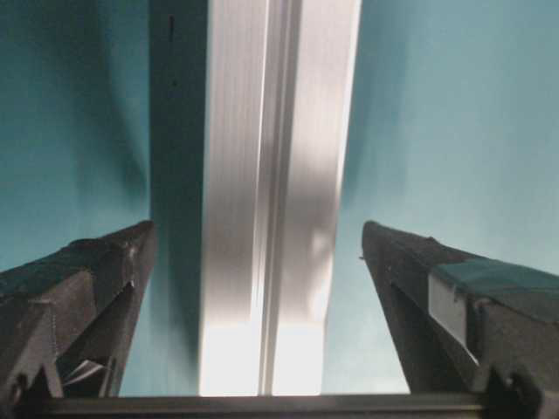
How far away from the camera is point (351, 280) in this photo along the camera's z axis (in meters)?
0.178

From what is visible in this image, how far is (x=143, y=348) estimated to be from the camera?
18.6 centimetres

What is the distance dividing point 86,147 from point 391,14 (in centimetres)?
9.5

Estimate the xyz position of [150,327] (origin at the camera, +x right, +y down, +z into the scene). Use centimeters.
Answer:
(-3.9, 4.0, 18.3)

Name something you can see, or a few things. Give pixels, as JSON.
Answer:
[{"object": "rail", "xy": [279, 175]}]

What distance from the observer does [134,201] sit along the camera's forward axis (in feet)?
0.546

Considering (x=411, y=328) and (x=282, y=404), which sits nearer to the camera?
(x=282, y=404)

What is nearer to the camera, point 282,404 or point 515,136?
point 282,404

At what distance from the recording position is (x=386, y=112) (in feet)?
0.533

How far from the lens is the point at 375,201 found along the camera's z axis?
17.0 centimetres

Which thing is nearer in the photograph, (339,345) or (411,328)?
(411,328)

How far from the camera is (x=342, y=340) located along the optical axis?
18.5 centimetres

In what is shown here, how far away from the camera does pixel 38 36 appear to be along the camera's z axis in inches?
5.89

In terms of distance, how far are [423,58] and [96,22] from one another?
0.091m

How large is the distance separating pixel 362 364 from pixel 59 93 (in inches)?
5.06

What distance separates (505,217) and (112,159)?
122 mm

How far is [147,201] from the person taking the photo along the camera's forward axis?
166 millimetres

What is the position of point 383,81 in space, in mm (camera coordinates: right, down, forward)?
(33, -36, 160)
